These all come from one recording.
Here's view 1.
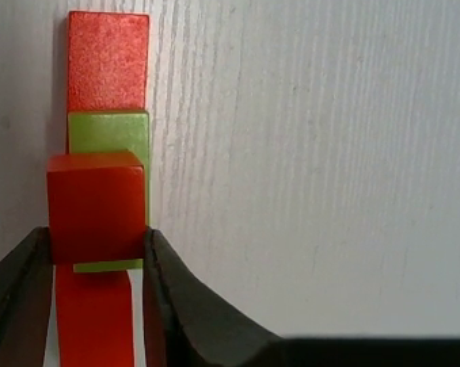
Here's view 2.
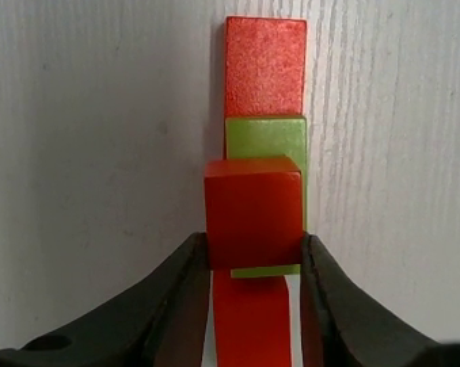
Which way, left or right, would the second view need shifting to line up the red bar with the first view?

left

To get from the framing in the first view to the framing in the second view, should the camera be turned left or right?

left

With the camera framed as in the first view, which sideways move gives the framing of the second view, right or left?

left

